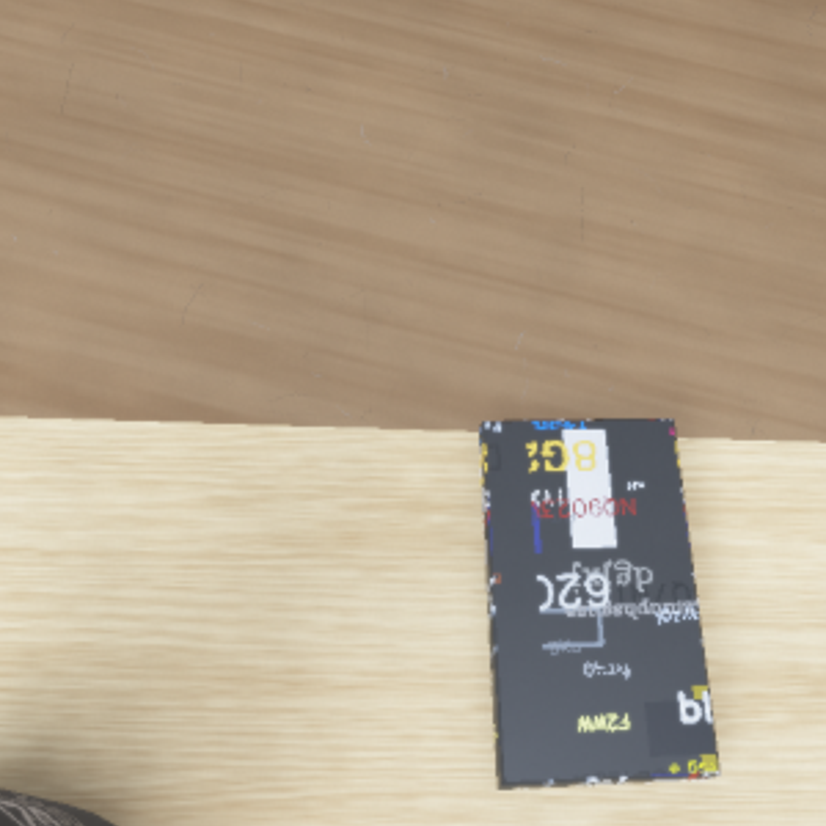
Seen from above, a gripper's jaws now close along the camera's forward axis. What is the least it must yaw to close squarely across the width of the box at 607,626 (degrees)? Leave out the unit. 89
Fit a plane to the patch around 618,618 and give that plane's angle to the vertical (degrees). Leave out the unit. 90
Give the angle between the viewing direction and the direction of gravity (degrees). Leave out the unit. 25
